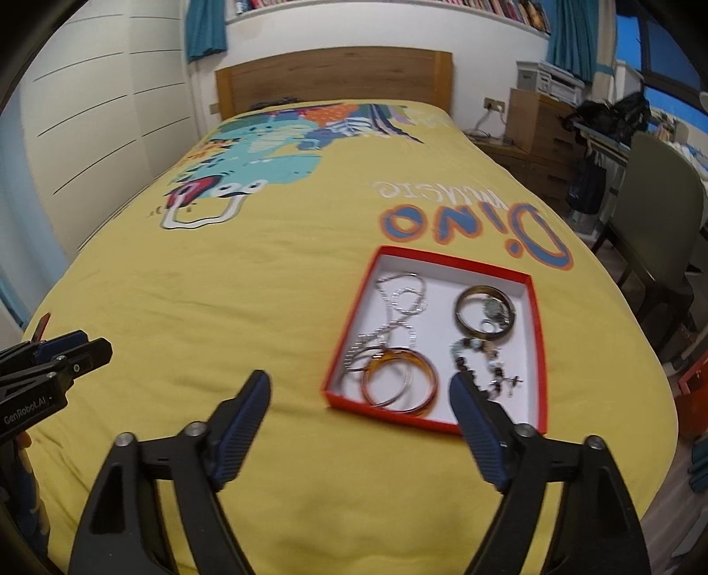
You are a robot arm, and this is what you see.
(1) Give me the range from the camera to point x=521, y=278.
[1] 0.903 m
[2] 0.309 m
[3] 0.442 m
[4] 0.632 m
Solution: [2] 0.309 m
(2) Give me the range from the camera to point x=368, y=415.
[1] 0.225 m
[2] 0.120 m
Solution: [1] 0.225 m
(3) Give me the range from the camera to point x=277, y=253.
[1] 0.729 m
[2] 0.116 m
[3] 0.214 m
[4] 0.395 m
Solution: [4] 0.395 m
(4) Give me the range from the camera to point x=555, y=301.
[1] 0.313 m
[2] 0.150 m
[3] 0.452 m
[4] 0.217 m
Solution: [1] 0.313 m
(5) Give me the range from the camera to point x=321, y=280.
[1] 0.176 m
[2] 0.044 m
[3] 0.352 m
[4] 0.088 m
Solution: [3] 0.352 m
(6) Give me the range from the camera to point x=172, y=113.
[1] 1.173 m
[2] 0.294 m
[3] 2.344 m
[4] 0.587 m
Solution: [1] 1.173 m
